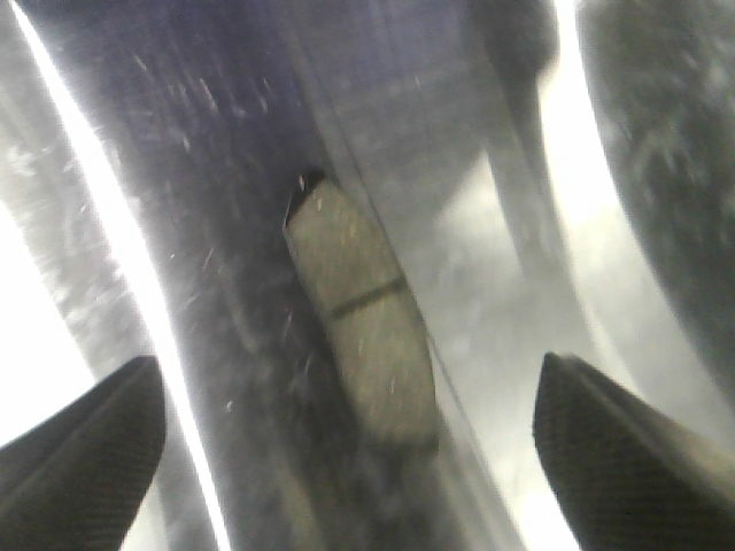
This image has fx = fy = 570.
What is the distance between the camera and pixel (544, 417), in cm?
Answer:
11.6 centimetres
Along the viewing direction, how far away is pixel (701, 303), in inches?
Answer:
9.6 inches
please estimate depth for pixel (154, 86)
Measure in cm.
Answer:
24.4 centimetres
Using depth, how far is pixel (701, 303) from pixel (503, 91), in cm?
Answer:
12.5 centimetres
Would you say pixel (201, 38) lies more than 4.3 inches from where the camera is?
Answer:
Yes
